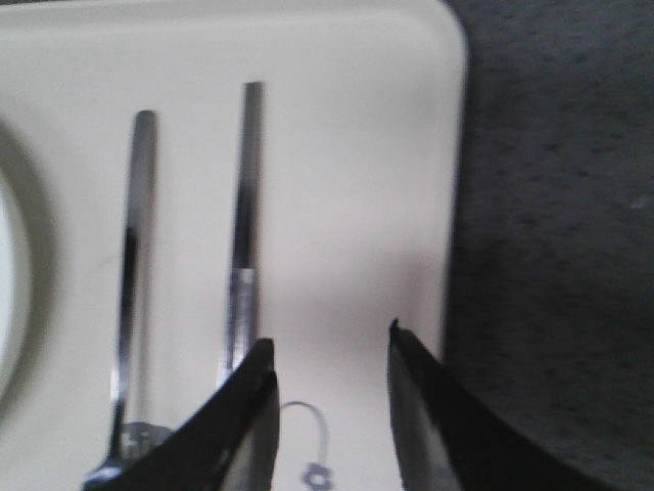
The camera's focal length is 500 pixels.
Can you confirm the slim shiny metal utensil at (x=144, y=138) lies to the right of the end effector?
A) No B) Yes
Answer: A
What is the forward (approach-axis) distance from the jaw tips to the slim shiny metal utensil at (x=144, y=138)?
A) 17.1 centimetres B) 11.4 centimetres
Answer: B
From the gripper's perspective, how far above or below its aim is the slim shiny metal utensil at (x=144, y=138)?
A) 3.4 centimetres up B) 3.4 centimetres down
Answer: A
